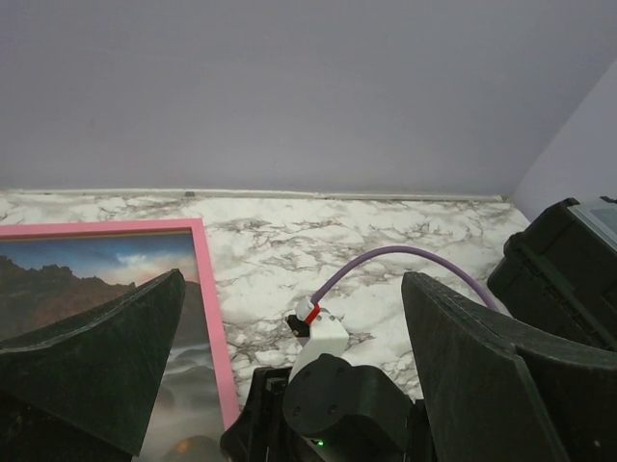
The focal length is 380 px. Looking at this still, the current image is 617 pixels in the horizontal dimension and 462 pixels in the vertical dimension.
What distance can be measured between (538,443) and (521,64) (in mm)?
833

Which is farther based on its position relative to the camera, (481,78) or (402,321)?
(481,78)

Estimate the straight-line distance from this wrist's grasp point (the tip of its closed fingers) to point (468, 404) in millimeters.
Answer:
77

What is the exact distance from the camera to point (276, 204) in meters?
0.748

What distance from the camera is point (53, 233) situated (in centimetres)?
55.8

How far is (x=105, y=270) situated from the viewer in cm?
53.8

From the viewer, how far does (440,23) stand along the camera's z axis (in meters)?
0.617

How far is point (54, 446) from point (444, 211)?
888mm

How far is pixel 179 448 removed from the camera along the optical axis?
1.340ft

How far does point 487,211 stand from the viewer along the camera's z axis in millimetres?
925

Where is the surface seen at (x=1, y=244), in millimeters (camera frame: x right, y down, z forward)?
(-434, 13, 523)

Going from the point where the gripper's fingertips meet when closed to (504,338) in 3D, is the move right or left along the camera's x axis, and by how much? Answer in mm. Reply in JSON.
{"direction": "right", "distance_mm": 49}

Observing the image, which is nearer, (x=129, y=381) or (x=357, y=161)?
(x=129, y=381)

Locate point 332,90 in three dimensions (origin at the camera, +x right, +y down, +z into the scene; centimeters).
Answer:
(3.7, -25.2, 65.5)

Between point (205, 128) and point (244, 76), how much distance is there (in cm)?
11.2

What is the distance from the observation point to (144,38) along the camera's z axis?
519 mm

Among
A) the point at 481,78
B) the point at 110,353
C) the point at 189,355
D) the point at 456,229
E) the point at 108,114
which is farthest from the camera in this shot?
the point at 456,229

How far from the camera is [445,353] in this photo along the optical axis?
0.105m

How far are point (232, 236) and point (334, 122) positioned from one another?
0.924ft

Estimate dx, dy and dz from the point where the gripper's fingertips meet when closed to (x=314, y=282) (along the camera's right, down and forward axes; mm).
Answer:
(12, 59, 478)

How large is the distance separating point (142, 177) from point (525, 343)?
0.705 m

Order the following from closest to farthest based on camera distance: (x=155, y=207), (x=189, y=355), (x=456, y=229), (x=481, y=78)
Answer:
(x=189, y=355) → (x=155, y=207) → (x=481, y=78) → (x=456, y=229)

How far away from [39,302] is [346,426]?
44.5 cm

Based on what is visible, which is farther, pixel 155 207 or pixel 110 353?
pixel 155 207

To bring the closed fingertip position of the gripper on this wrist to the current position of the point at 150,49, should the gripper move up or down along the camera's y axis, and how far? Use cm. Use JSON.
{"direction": "up", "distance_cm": 28.4}

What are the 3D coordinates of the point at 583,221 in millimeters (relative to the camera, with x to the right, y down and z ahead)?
(416, -21, 569)

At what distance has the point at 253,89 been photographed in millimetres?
616
